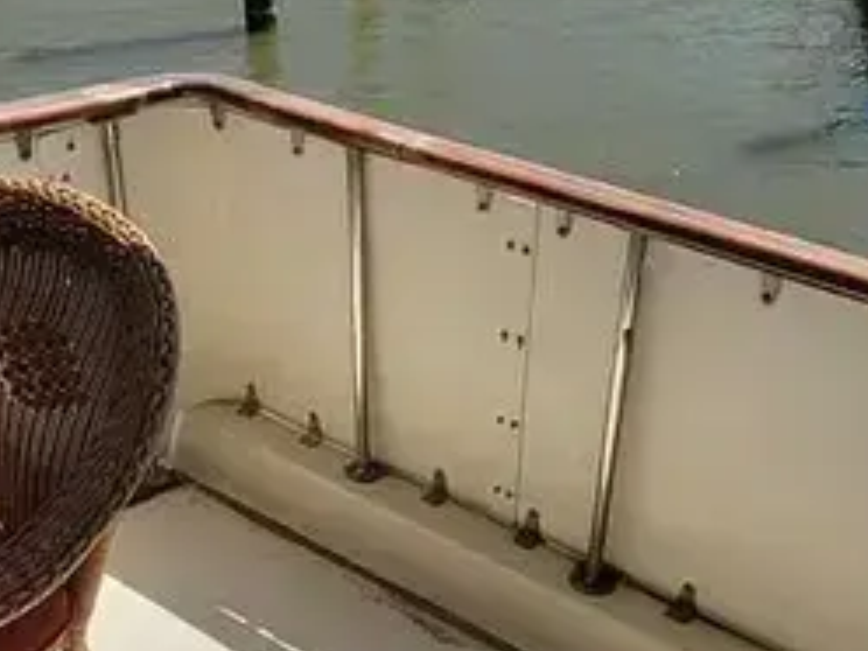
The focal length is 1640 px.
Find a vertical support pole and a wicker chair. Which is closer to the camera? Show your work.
Vertical support pole: pixel (614, 428), depth ≈ 222.7 cm
Wicker chair: pixel (5, 467), depth ≈ 193.9 cm
Comparison: 193.9 < 222.7
Closer to the camera: wicker chair
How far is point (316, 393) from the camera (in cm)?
264.9
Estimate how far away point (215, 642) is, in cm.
241.6
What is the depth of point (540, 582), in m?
2.358
